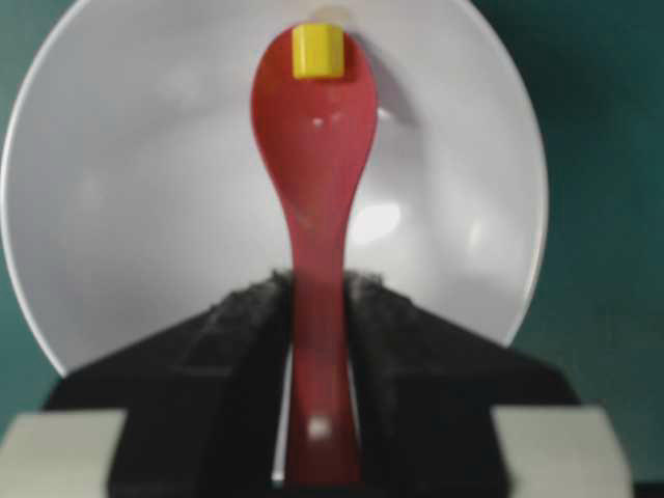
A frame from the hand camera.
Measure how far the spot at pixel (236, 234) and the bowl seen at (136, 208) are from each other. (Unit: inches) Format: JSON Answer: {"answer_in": 1.4}
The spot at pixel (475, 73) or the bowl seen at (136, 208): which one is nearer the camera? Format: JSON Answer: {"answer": "spot at pixel (475, 73)"}
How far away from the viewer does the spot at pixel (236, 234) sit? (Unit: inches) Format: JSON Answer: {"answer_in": 9.6}
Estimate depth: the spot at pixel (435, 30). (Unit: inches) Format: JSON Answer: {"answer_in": 7.4}
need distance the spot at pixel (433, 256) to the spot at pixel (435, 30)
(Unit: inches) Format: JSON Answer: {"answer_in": 2.9}
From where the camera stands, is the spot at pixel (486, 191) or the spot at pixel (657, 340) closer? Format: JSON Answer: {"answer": "spot at pixel (486, 191)"}
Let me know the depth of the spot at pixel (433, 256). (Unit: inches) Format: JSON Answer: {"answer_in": 8.8}
